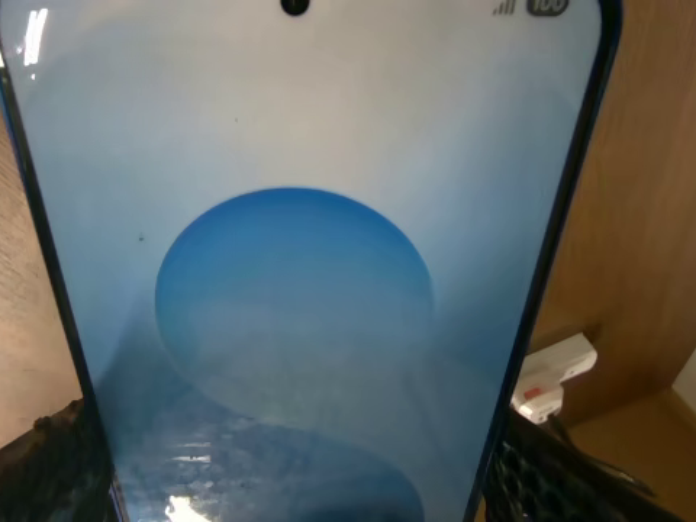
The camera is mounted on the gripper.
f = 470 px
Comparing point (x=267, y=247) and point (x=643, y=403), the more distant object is point (x=643, y=403).
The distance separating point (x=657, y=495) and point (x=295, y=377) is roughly 91.5 centimeters.
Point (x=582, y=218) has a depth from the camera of 37.3 centimeters.
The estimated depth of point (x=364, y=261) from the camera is 7.1 centimeters.
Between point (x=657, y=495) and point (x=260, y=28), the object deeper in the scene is point (x=657, y=495).
